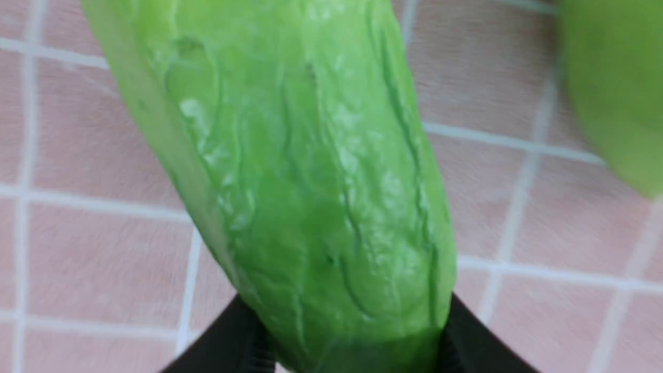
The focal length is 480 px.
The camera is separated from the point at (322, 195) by 73 mm.
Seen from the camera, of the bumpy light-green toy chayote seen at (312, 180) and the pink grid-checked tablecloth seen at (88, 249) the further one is the pink grid-checked tablecloth.
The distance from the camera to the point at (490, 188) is 143 mm.
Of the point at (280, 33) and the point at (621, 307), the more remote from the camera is the point at (621, 307).
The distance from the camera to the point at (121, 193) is 133 mm.
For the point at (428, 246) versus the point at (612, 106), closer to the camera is the point at (428, 246).
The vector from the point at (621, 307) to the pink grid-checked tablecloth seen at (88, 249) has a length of 166 mm.
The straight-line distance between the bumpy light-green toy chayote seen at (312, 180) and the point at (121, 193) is 82 mm.
